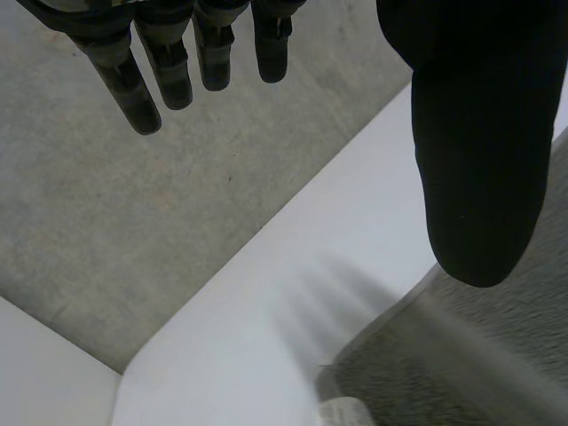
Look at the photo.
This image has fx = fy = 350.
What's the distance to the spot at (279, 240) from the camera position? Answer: 526 millimetres.
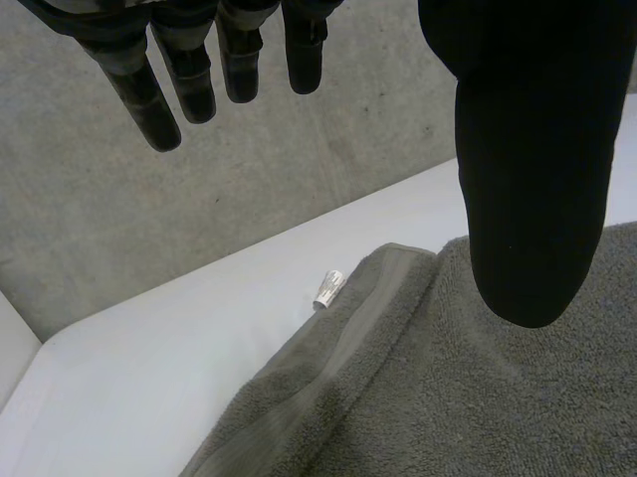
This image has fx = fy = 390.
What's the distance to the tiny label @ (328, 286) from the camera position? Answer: 444 millimetres.
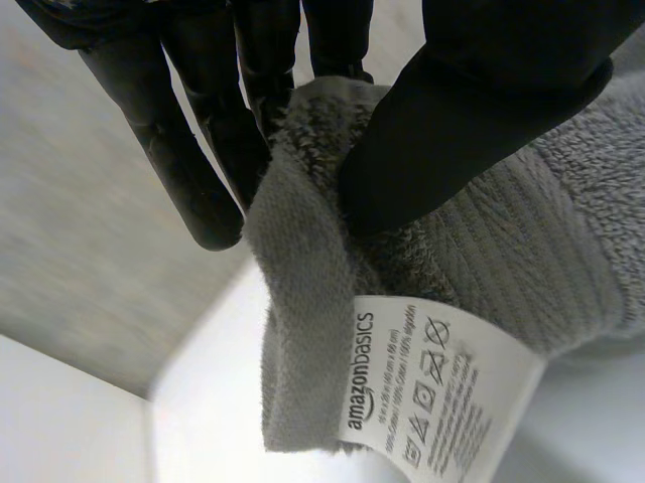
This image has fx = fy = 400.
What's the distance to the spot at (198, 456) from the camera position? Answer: 447 millimetres.
